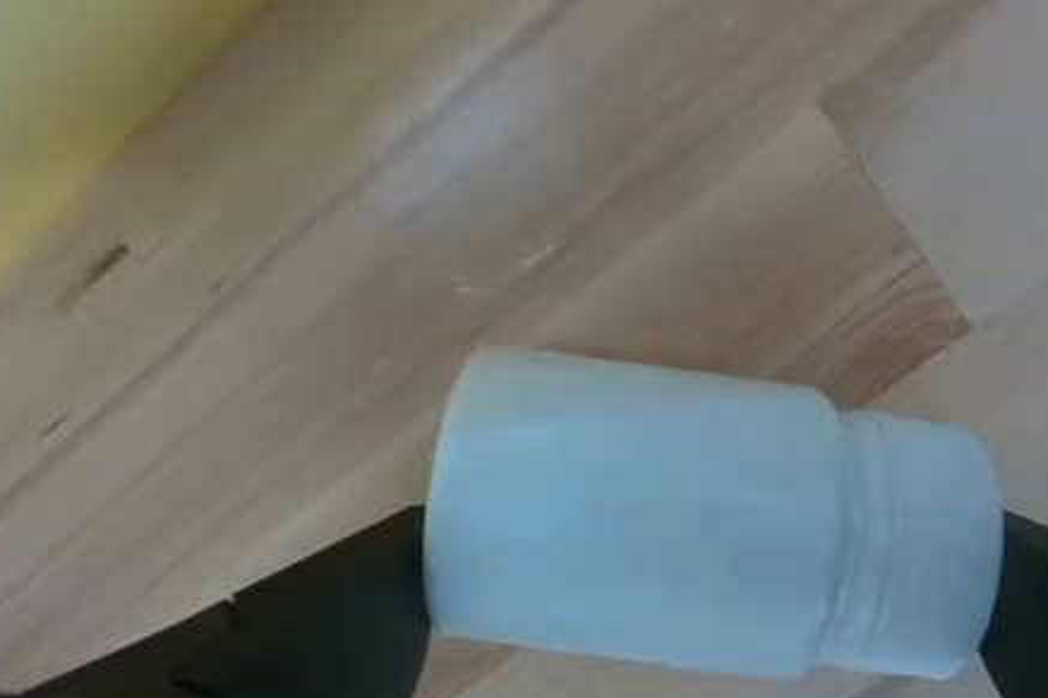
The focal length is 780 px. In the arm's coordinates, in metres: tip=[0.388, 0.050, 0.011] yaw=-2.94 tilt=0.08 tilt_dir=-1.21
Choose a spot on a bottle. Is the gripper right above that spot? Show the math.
Bottle: at (708, 550)
Spot straight below the gripper: (702, 530)
Offset right in the image ~ 0.000 m
Offset up in the image ~ 0.004 m
Image right, in the arm's axes = (cos(yaw), sin(yaw)) = (cos(-2.94), sin(-2.94)) = (-0.980, -0.200)
Image up, in the arm's axes = (-sin(yaw), cos(yaw)) = (0.200, -0.980)
Move = offset right * image right + offset up * image up = 0.000 * (-0.980, -0.200) + 0.004 * (0.200, -0.980) = (0.001, -0.004) m
Goal = tip + move = (0.388, 0.050) + (0.001, -0.004) = (0.389, 0.046) m
Distance to move = sqrt(0.001**2 + (-0.004)**2) = 0.004 m
Lined up (within 0.02 m)? 0.004 < 0.02, so yes
